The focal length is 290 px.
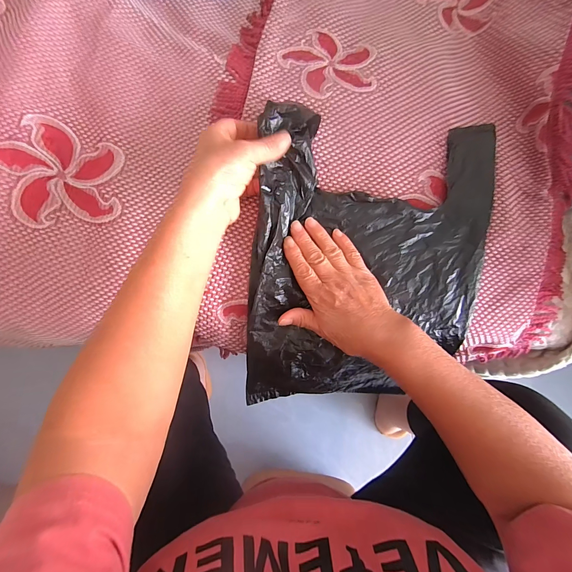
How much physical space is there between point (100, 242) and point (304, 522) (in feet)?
1.185

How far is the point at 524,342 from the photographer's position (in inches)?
15.25

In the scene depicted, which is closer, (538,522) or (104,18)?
(538,522)

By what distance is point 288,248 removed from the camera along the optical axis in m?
0.338

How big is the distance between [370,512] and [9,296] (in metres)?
0.464

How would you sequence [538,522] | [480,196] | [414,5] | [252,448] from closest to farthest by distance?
[538,522] < [480,196] < [414,5] < [252,448]

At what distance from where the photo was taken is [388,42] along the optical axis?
39.0 centimetres

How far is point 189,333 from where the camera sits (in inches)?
10.83

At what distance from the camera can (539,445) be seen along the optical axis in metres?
0.256

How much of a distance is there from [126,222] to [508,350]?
1.716ft

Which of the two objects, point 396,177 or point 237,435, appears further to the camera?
point 237,435

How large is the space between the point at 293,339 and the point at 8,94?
0.445 meters

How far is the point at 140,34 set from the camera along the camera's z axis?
36.9 centimetres

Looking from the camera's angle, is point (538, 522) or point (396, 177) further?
point (396, 177)

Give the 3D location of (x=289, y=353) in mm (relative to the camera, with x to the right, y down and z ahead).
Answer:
(5, 83, 359)

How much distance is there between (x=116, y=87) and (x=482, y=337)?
21.77 inches

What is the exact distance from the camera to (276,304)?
34.3 centimetres

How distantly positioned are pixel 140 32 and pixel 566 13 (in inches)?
20.62

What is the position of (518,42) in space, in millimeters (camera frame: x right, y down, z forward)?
(308, -323, 390)

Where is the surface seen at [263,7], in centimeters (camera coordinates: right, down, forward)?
(-3.0, -37.6, 39.7)

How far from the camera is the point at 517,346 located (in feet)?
1.285

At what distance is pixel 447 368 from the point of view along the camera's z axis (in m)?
0.287

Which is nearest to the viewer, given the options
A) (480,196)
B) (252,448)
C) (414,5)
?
(480,196)
